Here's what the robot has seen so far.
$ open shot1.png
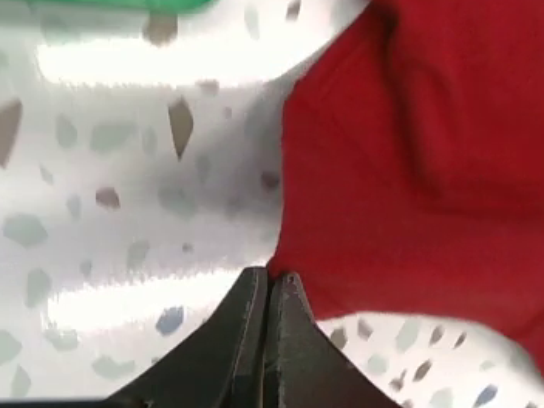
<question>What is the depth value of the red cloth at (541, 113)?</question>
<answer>Relative to the camera, the red cloth at (541, 113) sits at a depth of 369 millimeters.</answer>
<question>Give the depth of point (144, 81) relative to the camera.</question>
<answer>Point (144, 81) appears at a camera distance of 268 millimeters.</answer>
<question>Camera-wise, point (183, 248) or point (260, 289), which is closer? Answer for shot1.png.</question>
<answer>Between point (183, 248) and point (260, 289), the lens is nearest to point (260, 289).</answer>
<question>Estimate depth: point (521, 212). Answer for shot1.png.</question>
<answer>From the lens, point (521, 212) is about 381 millimeters away.</answer>
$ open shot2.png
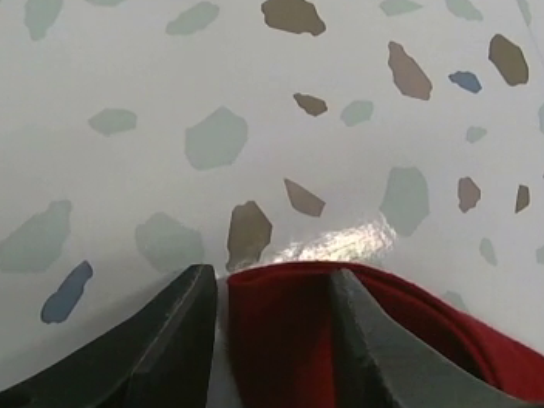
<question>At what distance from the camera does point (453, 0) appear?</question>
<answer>The camera's distance to point (453, 0) comes out to 198 millimeters.</answer>
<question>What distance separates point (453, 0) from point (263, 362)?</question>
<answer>distance from point (453, 0) to point (263, 362) is roughly 133 millimeters</answer>
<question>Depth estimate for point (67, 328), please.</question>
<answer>Point (67, 328) has a depth from the camera of 145 millimeters.</answer>
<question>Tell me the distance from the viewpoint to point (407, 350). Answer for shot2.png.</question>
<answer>Point (407, 350) appears at a camera distance of 93 millimeters.</answer>
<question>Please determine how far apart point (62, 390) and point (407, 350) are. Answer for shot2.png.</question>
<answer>The direct distance between point (62, 390) and point (407, 350) works out to 50 millimeters.</answer>
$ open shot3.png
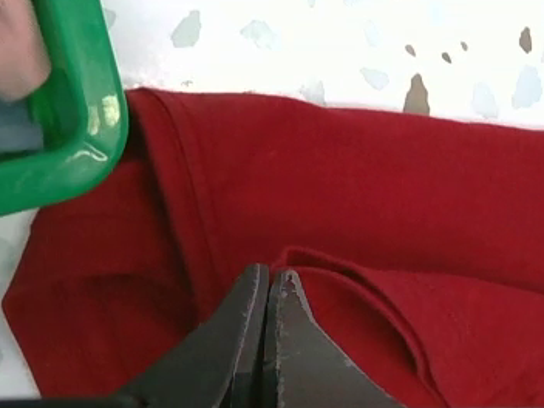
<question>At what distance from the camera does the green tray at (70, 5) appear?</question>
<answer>From the lens, the green tray at (70, 5) is about 139 millimeters away.</answer>
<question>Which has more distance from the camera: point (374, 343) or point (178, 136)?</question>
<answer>Measured from the camera, the farther of point (178, 136) and point (374, 343) is point (374, 343).</answer>
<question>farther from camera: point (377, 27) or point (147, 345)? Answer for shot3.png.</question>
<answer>In terms of distance to the camera, between point (377, 27) and point (147, 345) the larger belongs to point (377, 27).</answer>
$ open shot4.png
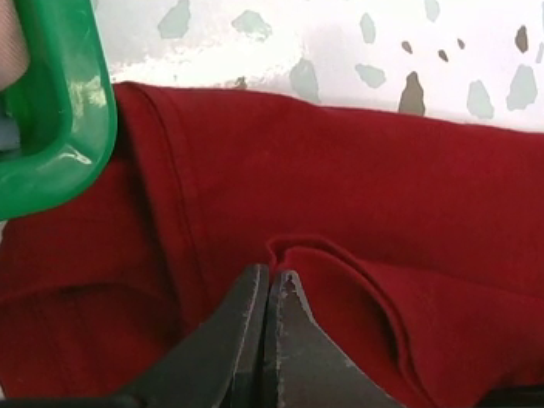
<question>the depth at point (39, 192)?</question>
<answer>The image puts point (39, 192) at a depth of 126 millimeters.</answer>
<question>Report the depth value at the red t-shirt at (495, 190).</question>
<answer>Relative to the camera, the red t-shirt at (495, 190) sits at a depth of 265 millimeters.</answer>
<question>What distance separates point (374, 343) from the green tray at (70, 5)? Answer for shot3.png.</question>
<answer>The distance from point (374, 343) to the green tray at (70, 5) is 171 millimeters.</answer>
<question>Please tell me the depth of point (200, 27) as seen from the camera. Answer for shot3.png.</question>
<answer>Point (200, 27) is at a depth of 215 millimeters.</answer>
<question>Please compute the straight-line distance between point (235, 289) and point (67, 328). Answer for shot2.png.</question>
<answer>Point (67, 328) lies at a distance from point (235, 289) of about 41 millimeters.</answer>
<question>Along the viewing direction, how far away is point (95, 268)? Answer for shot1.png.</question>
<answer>The distance from the camera to point (95, 268) is 272 millimeters.</answer>
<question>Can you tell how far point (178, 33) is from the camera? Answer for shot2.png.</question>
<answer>As far as I can tell, point (178, 33) is 167 millimeters from the camera.</answer>
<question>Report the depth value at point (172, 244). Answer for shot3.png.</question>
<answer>The estimated depth of point (172, 244) from the camera is 208 millimeters.</answer>
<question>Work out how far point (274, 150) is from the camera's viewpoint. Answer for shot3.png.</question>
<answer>Measured from the camera, point (274, 150) is 217 millimeters away.</answer>
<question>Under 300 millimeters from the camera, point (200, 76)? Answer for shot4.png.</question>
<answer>Yes.</answer>
